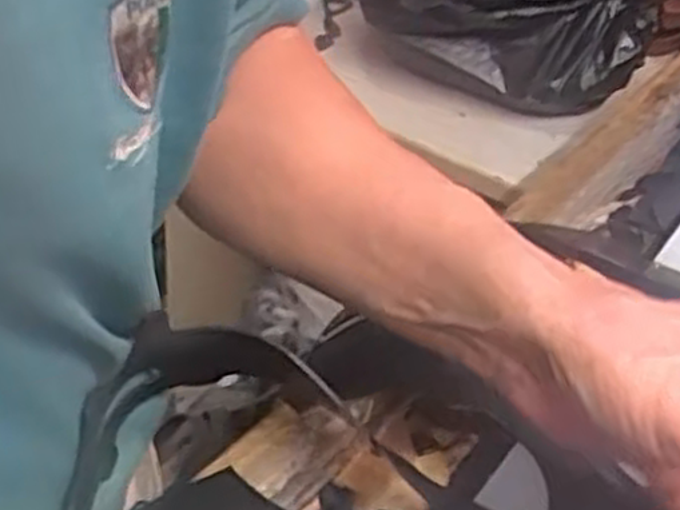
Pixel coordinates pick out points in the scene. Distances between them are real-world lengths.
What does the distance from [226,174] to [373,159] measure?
66 mm

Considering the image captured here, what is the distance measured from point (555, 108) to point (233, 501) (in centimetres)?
72.6

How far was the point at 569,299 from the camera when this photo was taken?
32.6 cm

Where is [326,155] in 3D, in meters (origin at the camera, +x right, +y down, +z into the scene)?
(-0.005, -0.040, 0.393)

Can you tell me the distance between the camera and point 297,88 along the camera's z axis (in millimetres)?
411

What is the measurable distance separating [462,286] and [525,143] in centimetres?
70.9

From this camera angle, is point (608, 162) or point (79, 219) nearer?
point (79, 219)

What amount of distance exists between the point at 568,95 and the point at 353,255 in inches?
27.13

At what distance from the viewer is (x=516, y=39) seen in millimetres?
1011

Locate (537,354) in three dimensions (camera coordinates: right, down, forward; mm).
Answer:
(66, 33, 323)

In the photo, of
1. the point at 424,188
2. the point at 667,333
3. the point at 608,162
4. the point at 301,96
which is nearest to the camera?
the point at 667,333

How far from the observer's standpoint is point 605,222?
60.6 centimetres

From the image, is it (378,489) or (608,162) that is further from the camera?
(608,162)

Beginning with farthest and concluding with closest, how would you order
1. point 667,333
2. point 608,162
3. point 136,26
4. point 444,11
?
1. point 444,11
2. point 608,162
3. point 667,333
4. point 136,26

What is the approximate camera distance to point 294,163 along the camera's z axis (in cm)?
39.6

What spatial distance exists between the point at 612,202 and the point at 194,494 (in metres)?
0.349

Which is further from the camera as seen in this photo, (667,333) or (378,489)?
(378,489)

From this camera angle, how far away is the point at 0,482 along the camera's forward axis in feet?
1.000

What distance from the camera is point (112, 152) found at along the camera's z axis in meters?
0.279

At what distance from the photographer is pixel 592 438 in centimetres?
33.0

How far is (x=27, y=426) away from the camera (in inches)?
12.14

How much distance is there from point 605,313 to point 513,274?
0.036 metres

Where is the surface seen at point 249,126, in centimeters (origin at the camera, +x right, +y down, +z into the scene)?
(-3.8, -5.4, 40.6)
